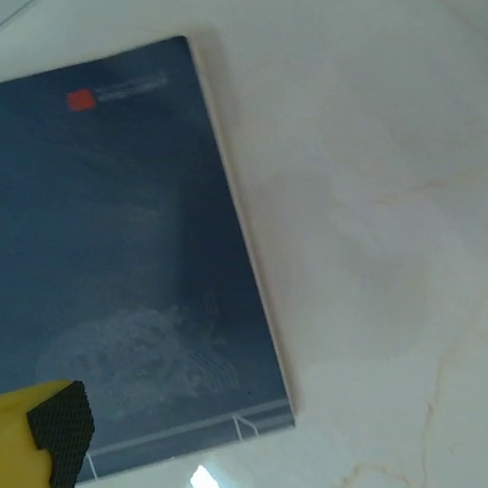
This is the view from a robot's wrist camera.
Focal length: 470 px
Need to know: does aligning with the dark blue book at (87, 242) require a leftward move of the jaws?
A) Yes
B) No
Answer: A
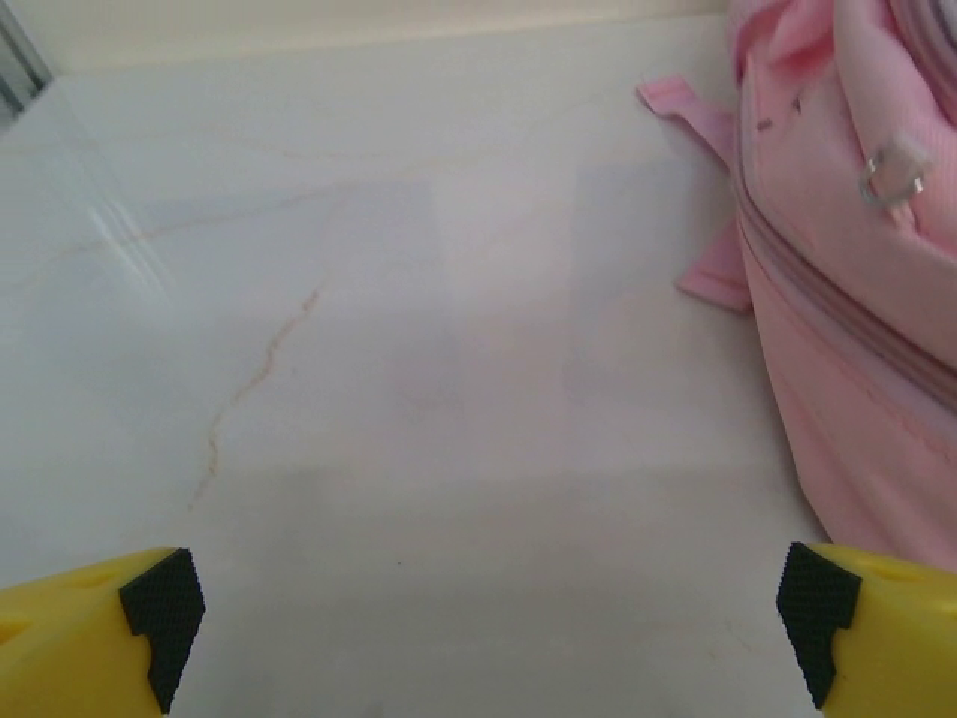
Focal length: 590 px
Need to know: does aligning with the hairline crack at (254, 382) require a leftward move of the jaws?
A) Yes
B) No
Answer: A
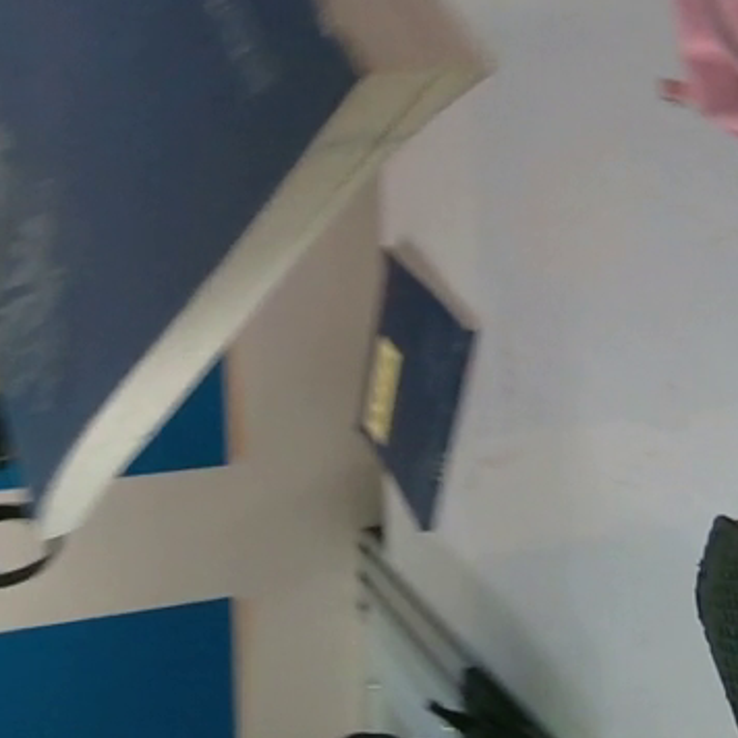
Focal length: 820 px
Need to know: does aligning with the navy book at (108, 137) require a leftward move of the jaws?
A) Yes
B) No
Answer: A
